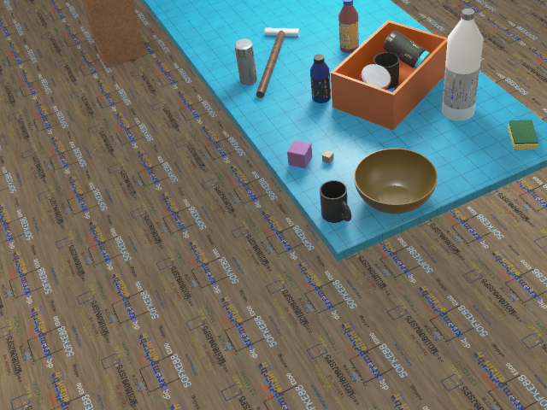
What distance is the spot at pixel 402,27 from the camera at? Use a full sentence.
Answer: Looking through the camera, the spot at pixel 402,27 is about 7.1 ft away.
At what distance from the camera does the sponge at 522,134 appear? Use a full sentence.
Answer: Looking through the camera, the sponge at 522,134 is about 6.3 ft away.
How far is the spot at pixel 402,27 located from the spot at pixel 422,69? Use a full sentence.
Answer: The direct distance between the spot at pixel 402,27 and the spot at pixel 422,69 works out to 0.7 ft.
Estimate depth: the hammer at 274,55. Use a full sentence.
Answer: From the lens, the hammer at 274,55 is about 7.5 ft away.
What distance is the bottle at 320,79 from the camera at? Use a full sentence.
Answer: The estimated depth of the bottle at 320,79 from the camera is 6.8 ft.
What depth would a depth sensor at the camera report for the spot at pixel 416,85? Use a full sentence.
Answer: The camera sees the spot at pixel 416,85 at a depth of 6.7 ft.
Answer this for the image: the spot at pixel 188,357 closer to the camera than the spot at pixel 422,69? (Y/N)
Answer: N
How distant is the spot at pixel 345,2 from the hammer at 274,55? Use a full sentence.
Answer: The 3D distance between the hammer at 274,55 and the spot at pixel 345,2 comes to 0.9 ft.
